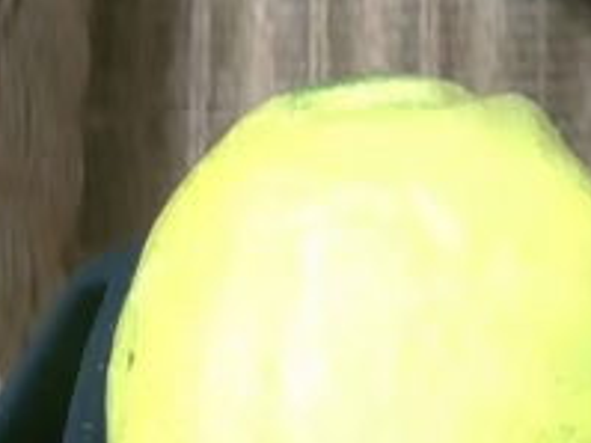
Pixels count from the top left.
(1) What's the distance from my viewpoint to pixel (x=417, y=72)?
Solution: 25.3 cm
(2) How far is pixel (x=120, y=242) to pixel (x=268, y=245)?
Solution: 16.5 cm
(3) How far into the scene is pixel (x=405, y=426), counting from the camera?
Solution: 7.9 cm
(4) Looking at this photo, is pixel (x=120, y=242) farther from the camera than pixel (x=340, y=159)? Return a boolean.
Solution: true
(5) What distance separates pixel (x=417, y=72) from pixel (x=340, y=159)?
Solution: 16.4 cm
